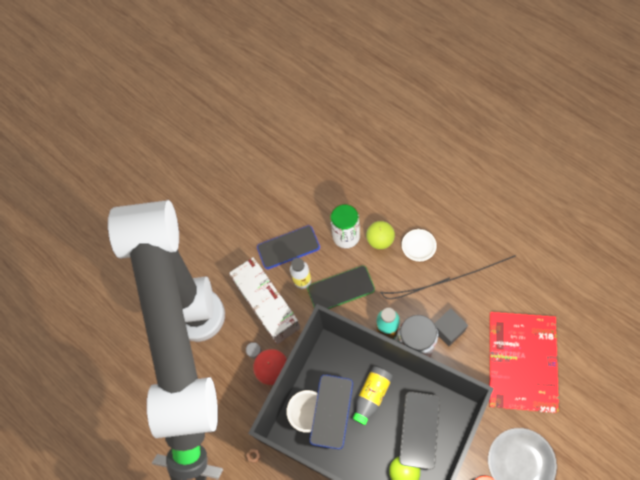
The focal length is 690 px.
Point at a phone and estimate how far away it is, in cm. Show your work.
Pixel: (288, 247)
Edges: (261, 257), (315, 236)
Size in the image = √((315 − 261)² + (257 − 236)²) = 58 px
Actual size ≈ 14.3 cm
Distance from the camera = focal length × actual size / size in the image = 690 × 14.3 / 58 = 170.1 cm
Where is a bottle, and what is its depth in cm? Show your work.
Pixel: (372, 394)
Edges: (358, 421), (384, 370)
Size in the image = √((384 − 358)² + (421 − 370)²) = 57 px
Actual size ≈ 12.5 cm
Distance from the camera = focal length × actual size / size in the image = 690 × 12.5 / 57 = 151.3 cm
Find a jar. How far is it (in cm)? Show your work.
Pixel: (418, 334)
Edges: (401, 324), (436, 341)
Size in the image = √((436 − 401)² + (341 − 324)²) = 39 px
Actual size ≈ 8.1 cm
Distance from the camera = focal length × actual size / size in the image = 690 × 8.1 / 39 = 143.3 cm
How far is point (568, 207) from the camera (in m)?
1.69
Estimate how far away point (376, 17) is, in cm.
195.0
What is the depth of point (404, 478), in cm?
142.0
